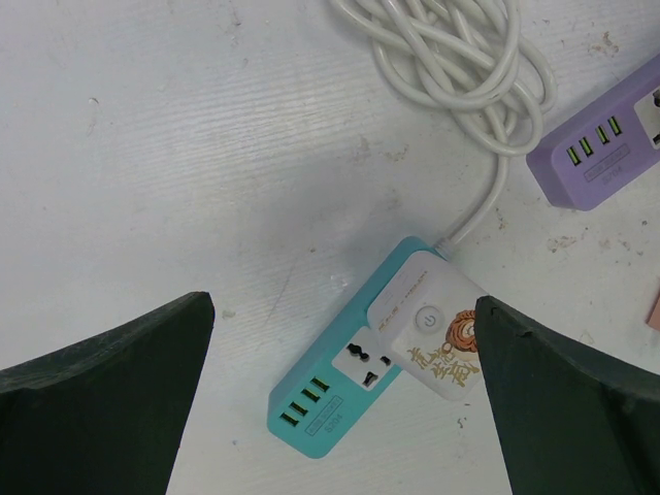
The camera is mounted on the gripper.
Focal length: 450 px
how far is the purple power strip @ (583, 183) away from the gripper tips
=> 20.5 centimetres
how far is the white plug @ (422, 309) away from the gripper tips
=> 8.3 centimetres
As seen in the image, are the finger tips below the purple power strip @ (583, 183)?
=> yes
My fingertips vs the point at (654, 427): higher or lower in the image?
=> higher
